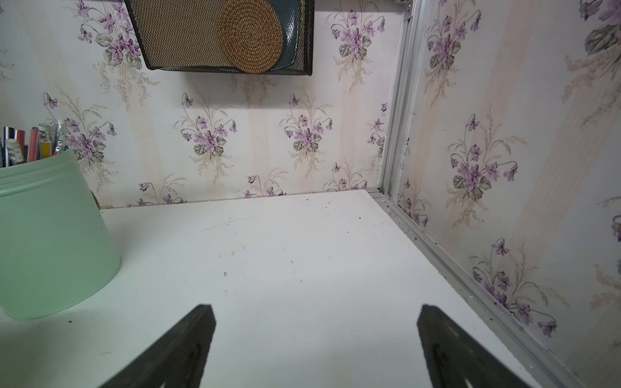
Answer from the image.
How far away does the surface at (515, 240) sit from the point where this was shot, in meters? 0.305 m.
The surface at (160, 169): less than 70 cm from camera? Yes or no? Yes.
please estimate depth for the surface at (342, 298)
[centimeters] 26.6 cm.
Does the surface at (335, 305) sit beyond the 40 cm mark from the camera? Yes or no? No.
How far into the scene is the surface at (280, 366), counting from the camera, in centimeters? 20.0 cm.
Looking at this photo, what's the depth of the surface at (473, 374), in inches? 2.6 in.
